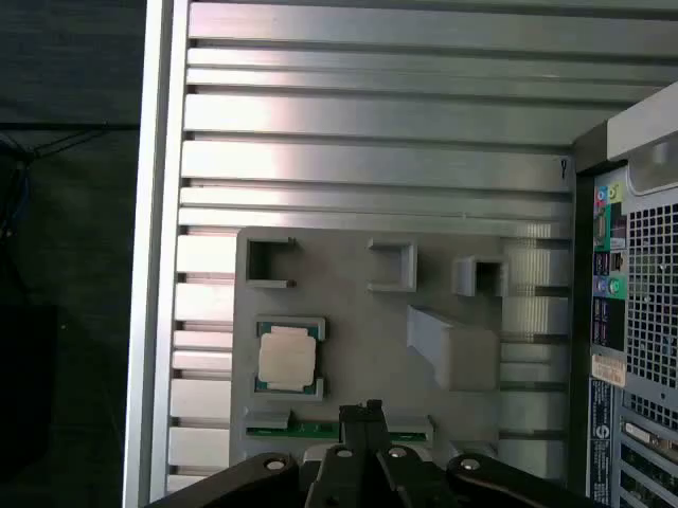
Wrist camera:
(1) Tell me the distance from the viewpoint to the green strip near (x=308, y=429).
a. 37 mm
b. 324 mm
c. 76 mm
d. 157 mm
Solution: b
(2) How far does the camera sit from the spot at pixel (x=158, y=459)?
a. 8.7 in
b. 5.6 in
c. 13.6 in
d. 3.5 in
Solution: c
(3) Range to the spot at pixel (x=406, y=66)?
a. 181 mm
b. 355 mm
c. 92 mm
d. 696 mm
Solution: b
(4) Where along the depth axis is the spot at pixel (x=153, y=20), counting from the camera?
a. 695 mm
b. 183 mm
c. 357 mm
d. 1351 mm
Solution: c
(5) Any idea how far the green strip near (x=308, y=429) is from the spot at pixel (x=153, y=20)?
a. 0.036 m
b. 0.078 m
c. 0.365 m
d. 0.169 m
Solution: c
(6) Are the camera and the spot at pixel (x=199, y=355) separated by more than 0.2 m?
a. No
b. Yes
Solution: b
